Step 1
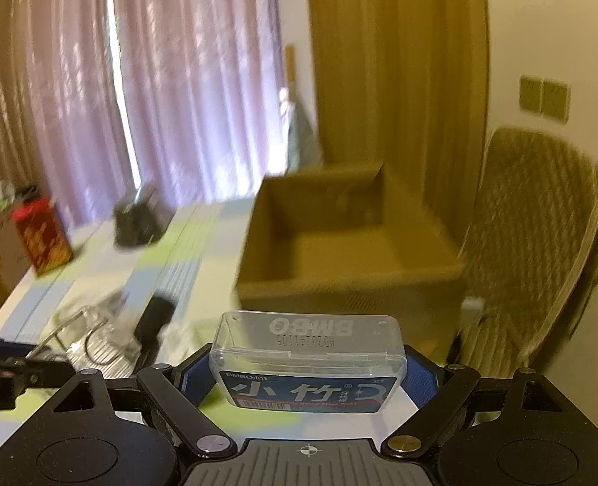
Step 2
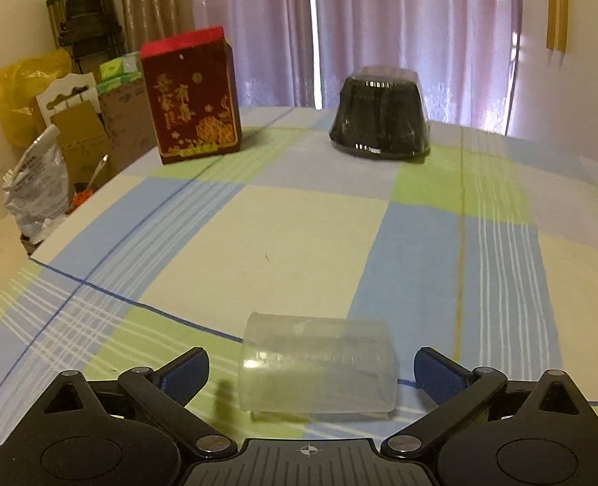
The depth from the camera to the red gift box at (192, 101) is 349 mm.
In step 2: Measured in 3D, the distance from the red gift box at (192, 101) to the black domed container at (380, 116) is 219 mm.
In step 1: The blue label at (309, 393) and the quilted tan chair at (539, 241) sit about 691 mm from each other.
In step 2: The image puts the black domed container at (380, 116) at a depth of 341 mm.
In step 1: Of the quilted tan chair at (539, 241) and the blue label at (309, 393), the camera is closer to the blue label.
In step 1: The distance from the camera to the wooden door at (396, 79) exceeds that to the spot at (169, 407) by 649 mm.
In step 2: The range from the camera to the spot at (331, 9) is 1062 mm.
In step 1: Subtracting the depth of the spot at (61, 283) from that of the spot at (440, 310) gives -271 mm.
